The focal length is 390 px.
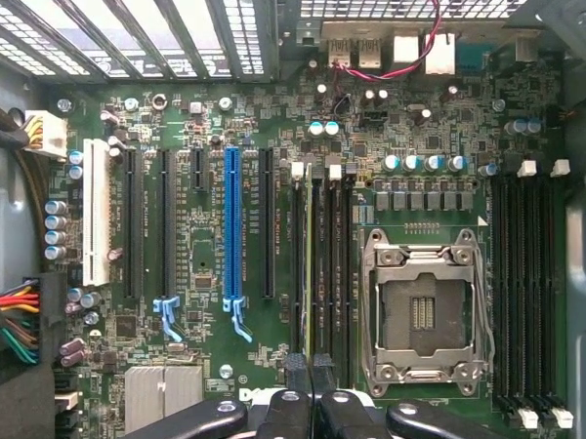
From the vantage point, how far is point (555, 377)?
0.775 feet

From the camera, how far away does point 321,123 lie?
24.0 centimetres

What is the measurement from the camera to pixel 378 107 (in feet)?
0.790

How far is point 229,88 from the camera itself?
24.0cm

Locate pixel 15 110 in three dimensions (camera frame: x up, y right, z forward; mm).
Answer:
(63, -161, 219)

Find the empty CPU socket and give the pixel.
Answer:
(427,316)

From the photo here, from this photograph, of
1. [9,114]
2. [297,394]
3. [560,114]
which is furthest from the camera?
[560,114]

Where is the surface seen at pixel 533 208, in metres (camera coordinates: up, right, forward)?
(0.007, 0.149, 0.237)

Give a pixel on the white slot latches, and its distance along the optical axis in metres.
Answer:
(296, 167), 0.221 metres

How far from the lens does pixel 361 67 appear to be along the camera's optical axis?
8.91 inches

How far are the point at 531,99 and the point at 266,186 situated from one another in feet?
0.582

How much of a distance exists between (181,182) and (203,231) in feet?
0.110

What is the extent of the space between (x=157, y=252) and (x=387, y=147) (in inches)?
6.14

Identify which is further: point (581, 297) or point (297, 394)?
point (581, 297)

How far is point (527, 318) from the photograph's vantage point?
0.238 meters

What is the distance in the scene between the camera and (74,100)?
0.779ft

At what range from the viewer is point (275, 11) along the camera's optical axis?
0.164 meters

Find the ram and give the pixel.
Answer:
(309, 266)

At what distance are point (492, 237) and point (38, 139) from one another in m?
0.274

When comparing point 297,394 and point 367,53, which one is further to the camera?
point 367,53
